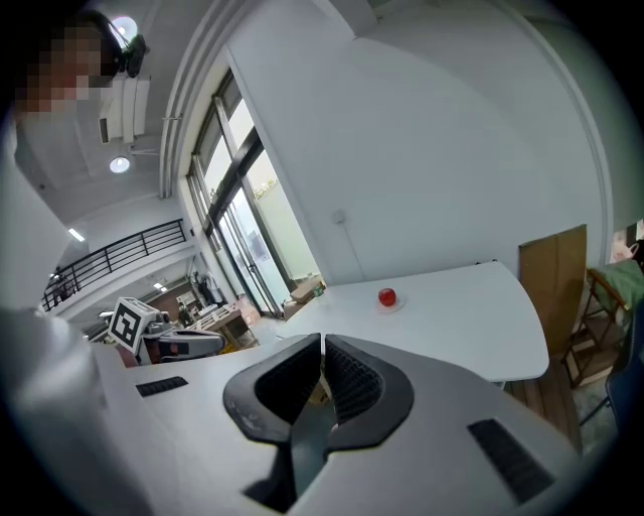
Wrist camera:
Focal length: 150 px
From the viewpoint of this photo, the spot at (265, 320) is 271 centimeters away.
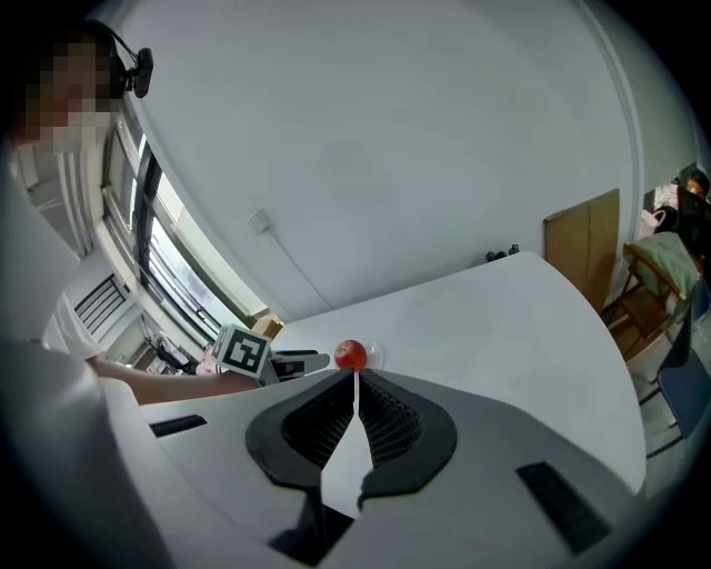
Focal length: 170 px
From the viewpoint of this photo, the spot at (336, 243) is 64 centimeters away.
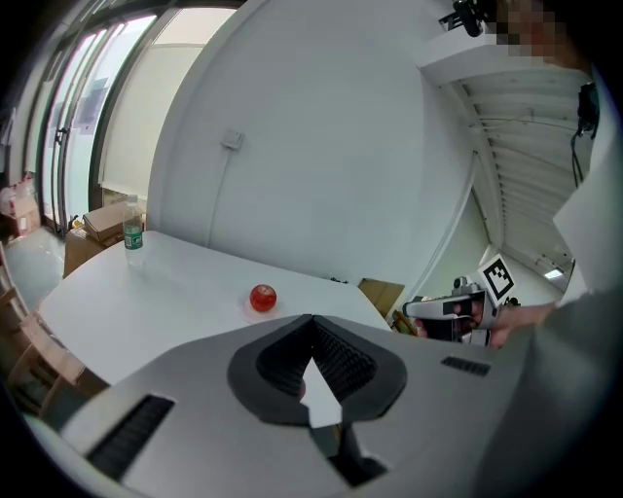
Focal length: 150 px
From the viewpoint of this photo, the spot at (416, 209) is 95 centimeters away.
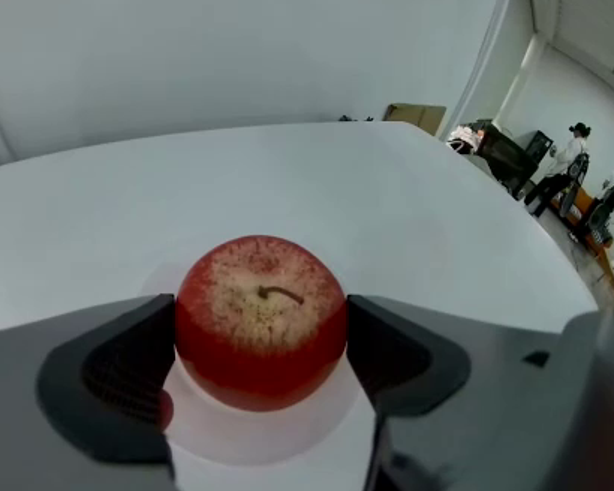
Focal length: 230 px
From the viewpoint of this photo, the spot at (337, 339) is 8 centimeters away.
